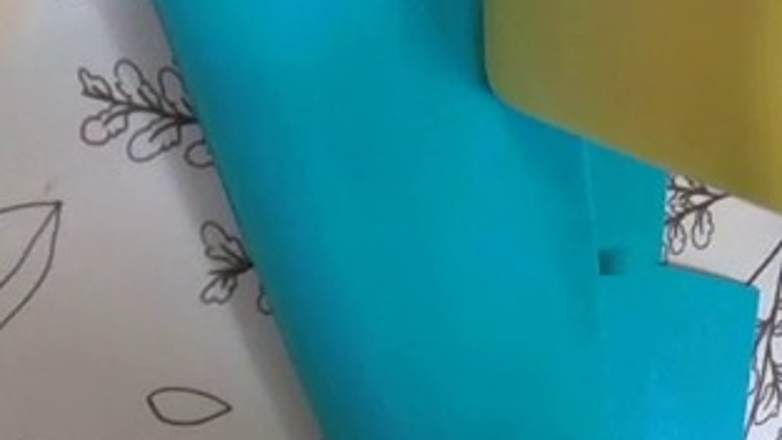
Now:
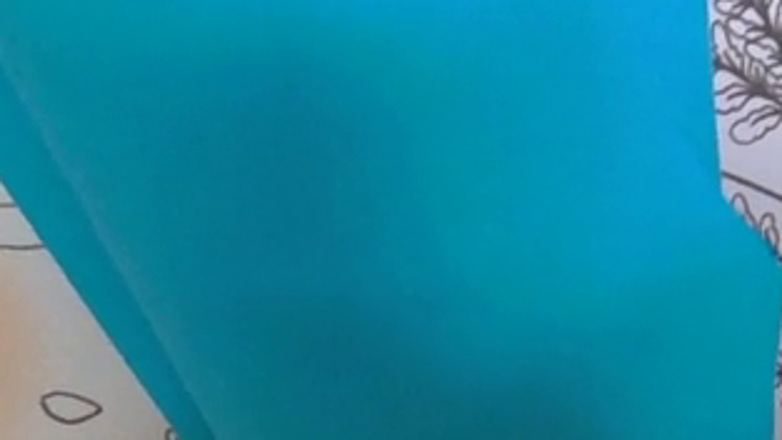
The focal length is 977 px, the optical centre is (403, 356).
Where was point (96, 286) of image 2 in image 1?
out of view
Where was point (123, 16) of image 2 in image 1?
out of view
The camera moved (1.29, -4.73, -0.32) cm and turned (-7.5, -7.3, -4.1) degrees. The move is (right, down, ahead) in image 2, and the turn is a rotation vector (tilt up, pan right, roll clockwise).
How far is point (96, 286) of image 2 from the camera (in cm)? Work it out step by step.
Same point in image 1: out of view, so can't triangulate
Depth ≈ 7.9 cm
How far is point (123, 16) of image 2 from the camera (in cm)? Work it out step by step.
Same point in image 1: out of view, so can't triangulate
Depth ≈ 6.8 cm
